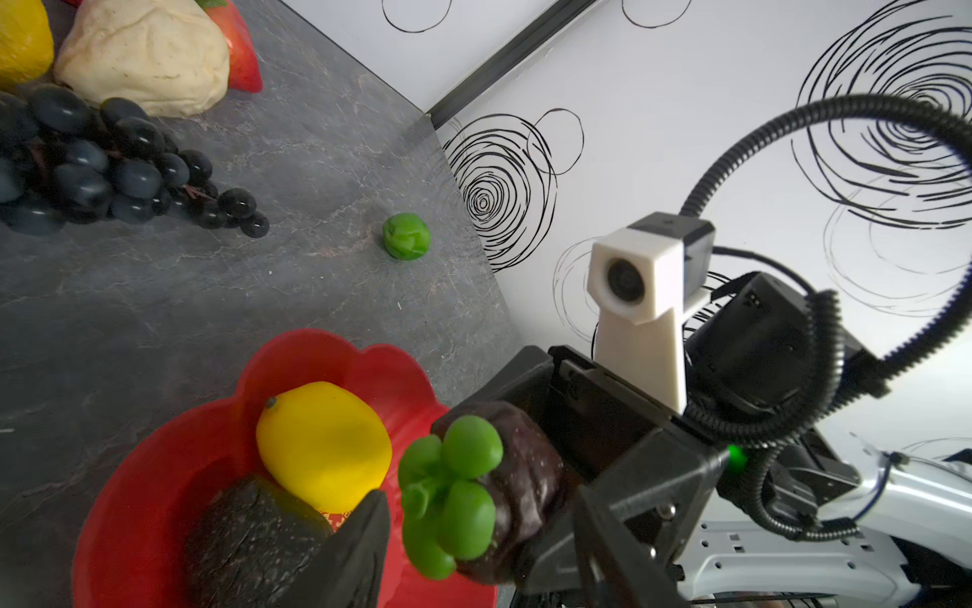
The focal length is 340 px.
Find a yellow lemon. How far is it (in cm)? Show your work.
Location: (322, 435)
Opposite edges: (267, 406), (381, 483)
Size in pixels = sqrt((381 - 267)^2 + (483 - 406)^2) = 138 px
True size ≈ 7.9 cm
Depth = focal length * true size / size in pixels = 340 * 7.9 / 138 = 19.5 cm
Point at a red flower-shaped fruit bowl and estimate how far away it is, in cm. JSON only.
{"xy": [200, 452], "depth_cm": 16.1}
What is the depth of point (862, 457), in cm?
24.1
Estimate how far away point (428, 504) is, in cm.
10.9
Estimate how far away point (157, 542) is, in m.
0.143
